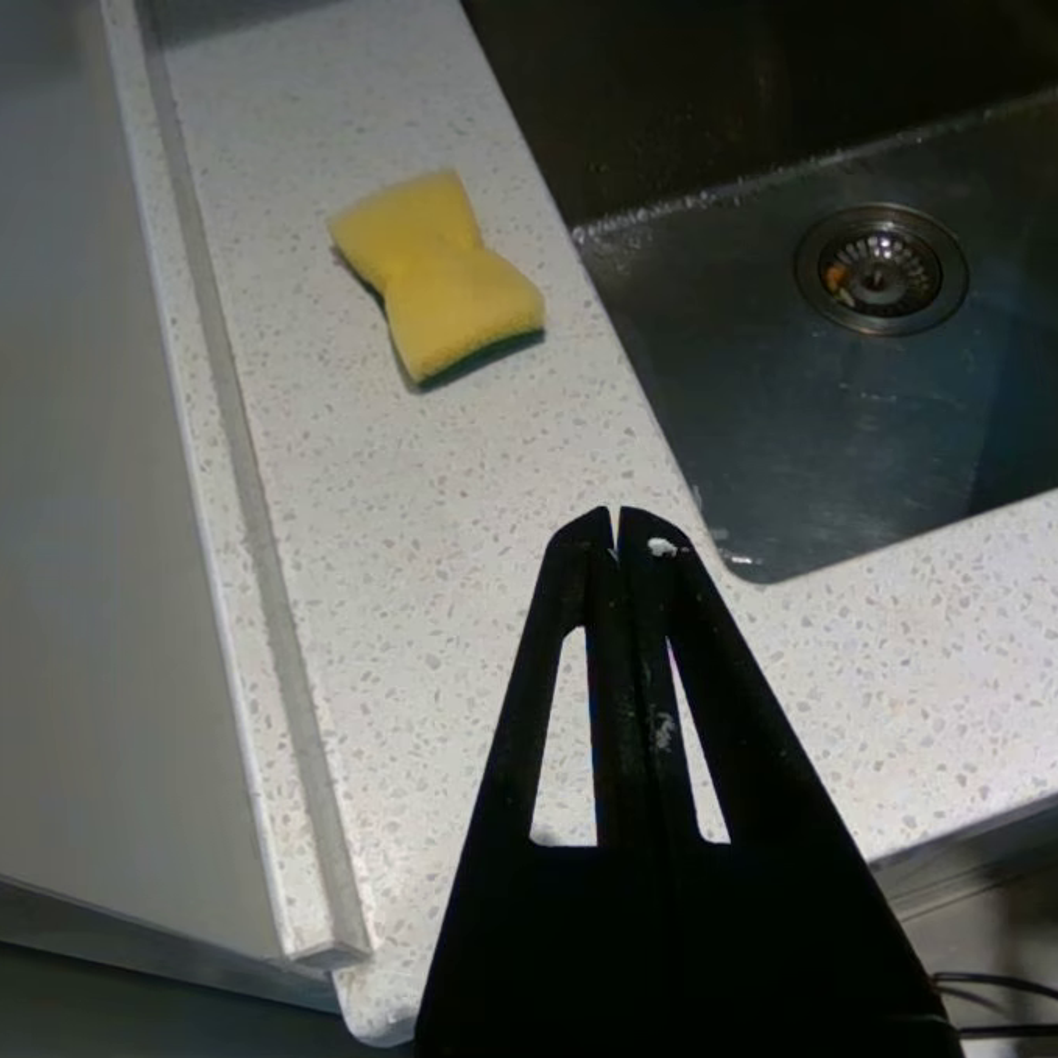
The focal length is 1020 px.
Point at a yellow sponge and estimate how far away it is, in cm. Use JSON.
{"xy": [461, 301], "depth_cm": 40.0}
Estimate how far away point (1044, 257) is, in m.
0.694
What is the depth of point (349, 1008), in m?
0.311
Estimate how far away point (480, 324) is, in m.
0.396
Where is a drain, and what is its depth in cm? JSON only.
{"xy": [884, 275], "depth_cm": 69.9}
